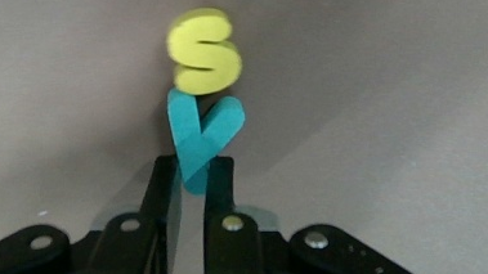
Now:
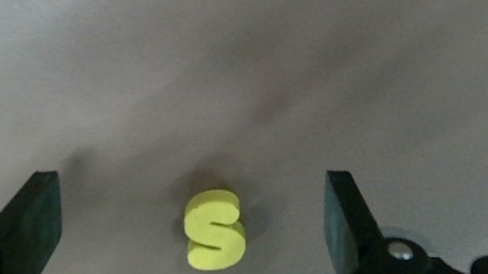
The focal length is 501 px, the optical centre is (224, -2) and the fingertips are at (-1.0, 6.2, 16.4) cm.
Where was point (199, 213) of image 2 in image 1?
[184, 31]
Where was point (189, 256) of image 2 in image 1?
[179, 81]
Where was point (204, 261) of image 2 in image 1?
[196, 85]
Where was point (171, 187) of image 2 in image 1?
[148, 8]
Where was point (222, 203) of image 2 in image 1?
[208, 18]
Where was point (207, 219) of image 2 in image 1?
[194, 37]
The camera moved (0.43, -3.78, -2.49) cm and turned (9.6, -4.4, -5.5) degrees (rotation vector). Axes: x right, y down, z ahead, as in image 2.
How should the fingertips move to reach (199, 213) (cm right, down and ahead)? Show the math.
Same point in image 1: (184, 31)
Lens distortion: small
Corrected for the turn = (184, 31) rotated by (-9.6, 4.4, 5.5) degrees = (215, 114)
Shift in y = 114 − 213 = -99 px
Pixels from centre = 114 − (-2) = 116 px
Depth = (focal length × move down − pixels from centre × move ahead) / shift = (501 × (-3.78) − 116 × (-2.49)) / (-99) = (-1893.78 − (-288.84)) / (-99) = -1604.94 / (-99) = 16.2 cm
Right of the camera = (x − centre x) × depth / focal length = (199 − 224) × 16.2 / 501 = -0.8 cm
Down from the camera = (y − centre y) × depth / focal length = (213 − (-2)) × 16.2 / 501 = 7.0 cm
Offset = (right, down, depth) − fingertips = (-0.8, 7.0, 16.2) − (-1.0, 6.2, 16.4) = (0.2, 0.8, -0.2) cm
Is that point where the fingertips would close? yes
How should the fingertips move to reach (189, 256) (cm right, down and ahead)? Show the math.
Same point in image 1: (179, 81)
Lens distortion: small
Corrected for the turn = (179, 81) rotated by (-9.6, 4.4, 5.5) degrees = (204, 167)
Shift in y = 167 − 256 = -89 px
Pixels from centre = 167 − (-2) = 169 px
Depth = (focal length × move down − pixels from centre × move ahead) / shift = (501 × (-3.78) − 169 × (-2.49)) / (-89) = (-1893.78 − (-420.81)) / (-89) = -1472.97 / (-89) = 16.6 cm
Right of the camera = (x − centre x) × depth / focal length = (189 − 224) × 16.6 / 501 = -1.2 cm
Down from the camera = (y − centre y) × depth / focal length = (256 − (-2)) × 16.6 / 501 = 8.5 cm
Offset = (right, down, depth) − fingertips = (-1.2, 8.5, 16.6) − (-1.0, 6.2, 16.4) = (-0.2, 2.3, 0.2) cm
Is that point where the fingertips would close? no
